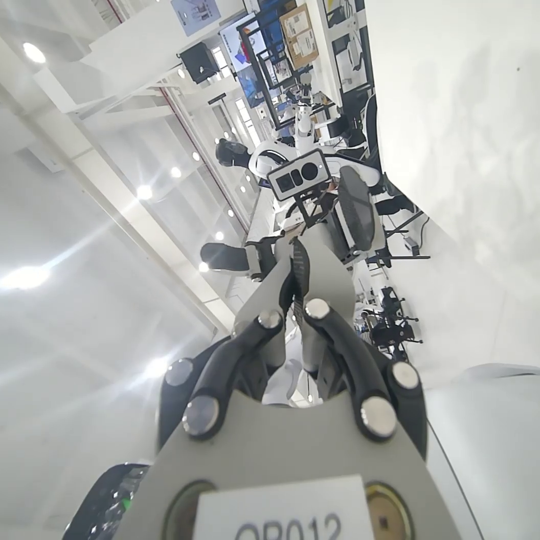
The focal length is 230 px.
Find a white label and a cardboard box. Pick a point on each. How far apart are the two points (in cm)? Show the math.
White label: pixel (329, 509), depth ≈ 4.5 cm
Cardboard box: pixel (295, 23), depth ≈ 124.9 cm
Difference across the image ≈ 133.9 cm
Depth difference = 124.9 - 4.5 = 120.4 cm
Total distance = √(difference across the image² + depth difference²) = √(133.9² + 120.4²) = 180.1 cm
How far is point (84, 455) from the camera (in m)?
3.360
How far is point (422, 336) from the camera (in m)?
3.506
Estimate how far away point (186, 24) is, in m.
3.747
